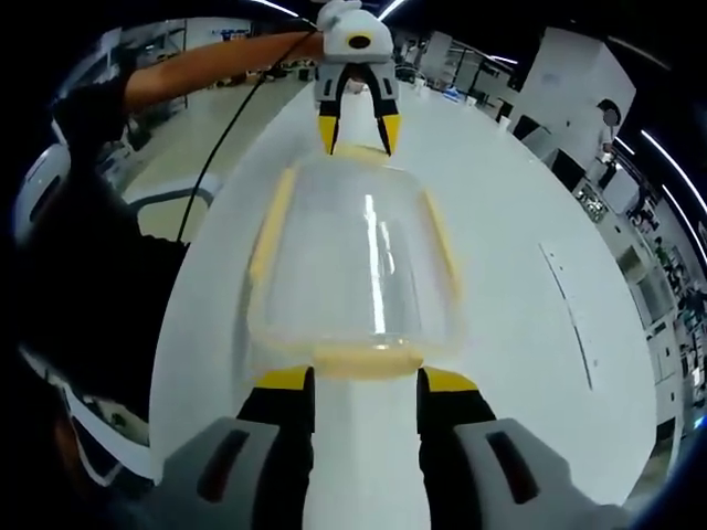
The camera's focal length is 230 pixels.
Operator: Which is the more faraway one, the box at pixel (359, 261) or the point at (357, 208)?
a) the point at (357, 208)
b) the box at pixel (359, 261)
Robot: a) the point at (357, 208)
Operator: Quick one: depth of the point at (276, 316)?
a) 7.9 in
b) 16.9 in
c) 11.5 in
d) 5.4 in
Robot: a) 7.9 in
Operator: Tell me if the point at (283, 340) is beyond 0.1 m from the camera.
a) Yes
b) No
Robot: a) Yes
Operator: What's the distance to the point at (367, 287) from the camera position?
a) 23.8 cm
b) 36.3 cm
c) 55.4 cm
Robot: a) 23.8 cm
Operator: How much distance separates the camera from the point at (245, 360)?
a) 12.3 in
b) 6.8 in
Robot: b) 6.8 in
